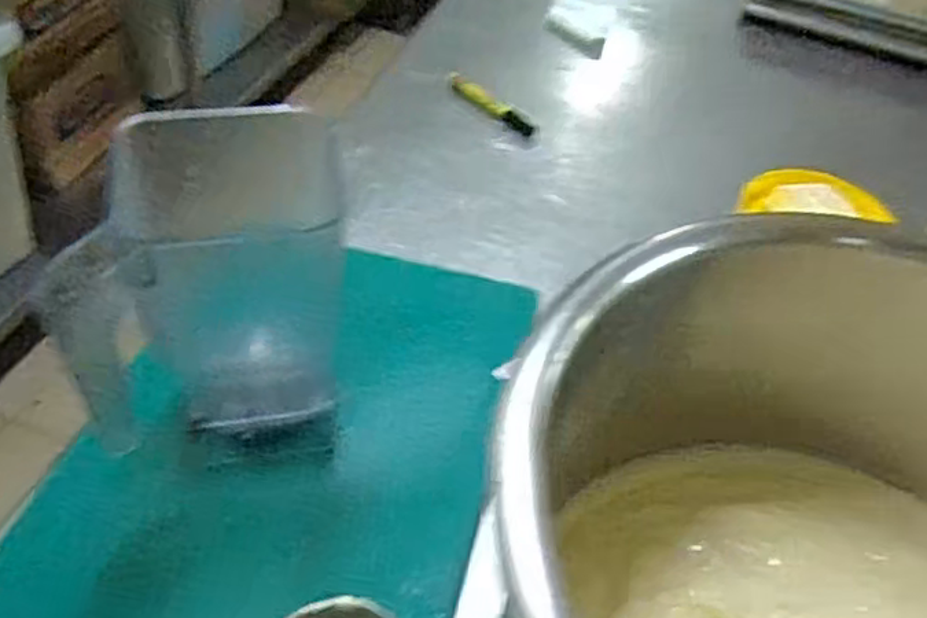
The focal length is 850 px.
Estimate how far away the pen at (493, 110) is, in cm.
102.4
